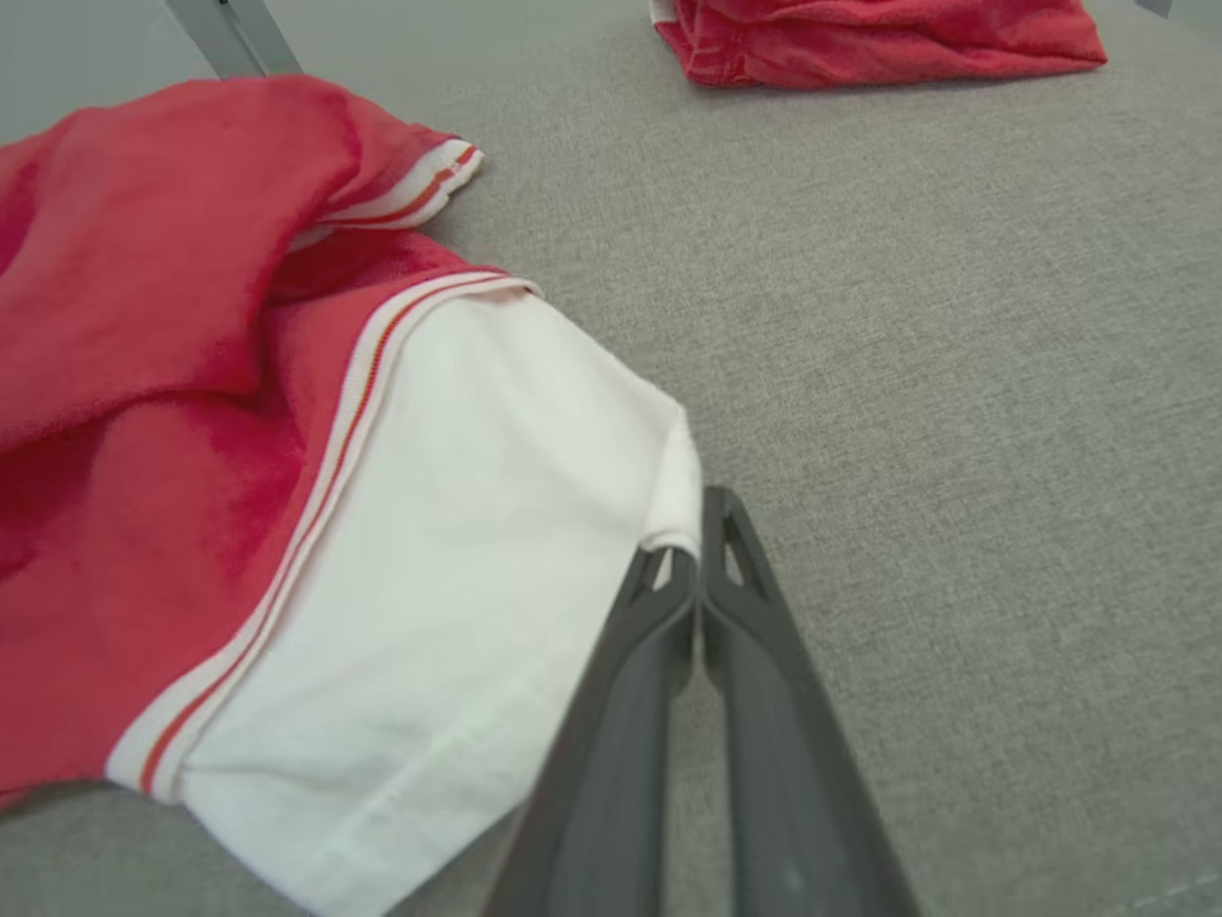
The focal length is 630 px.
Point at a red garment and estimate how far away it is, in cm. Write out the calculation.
Pixel: (780, 42)
Endpoints: (668, 44), (1100, 44)
Apparent size = 1100 - 668 = 432 px
Real size: about 17.6 cm
Depth = focal length * real size / apparent size = 630 * 17.6 / 432 = 25.7 cm
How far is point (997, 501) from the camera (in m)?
0.145
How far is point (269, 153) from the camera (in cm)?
18.1
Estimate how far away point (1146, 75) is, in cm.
23.6
